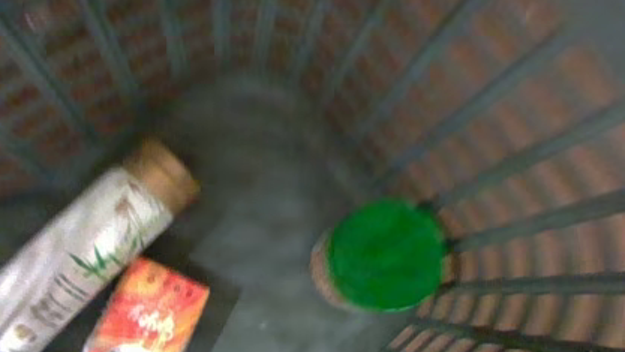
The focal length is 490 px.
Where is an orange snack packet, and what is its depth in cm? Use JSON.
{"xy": [135, 345], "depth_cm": 29.9}
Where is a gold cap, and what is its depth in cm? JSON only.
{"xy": [152, 164], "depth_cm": 30.8}
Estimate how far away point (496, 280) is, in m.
0.28
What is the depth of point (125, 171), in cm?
30.3
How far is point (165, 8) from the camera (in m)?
0.27
